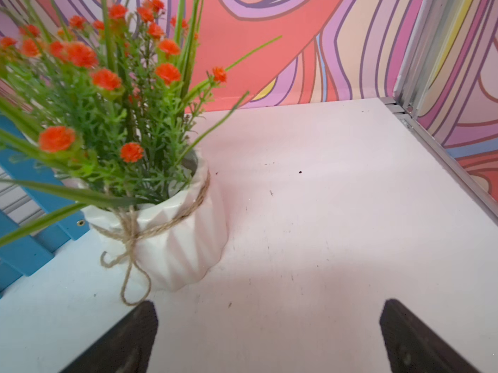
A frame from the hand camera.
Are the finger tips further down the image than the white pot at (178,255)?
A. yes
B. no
A.
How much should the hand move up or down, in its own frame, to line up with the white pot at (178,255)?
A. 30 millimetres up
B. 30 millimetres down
B.
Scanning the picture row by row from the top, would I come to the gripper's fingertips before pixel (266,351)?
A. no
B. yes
B.
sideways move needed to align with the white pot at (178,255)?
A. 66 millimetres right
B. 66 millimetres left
B.
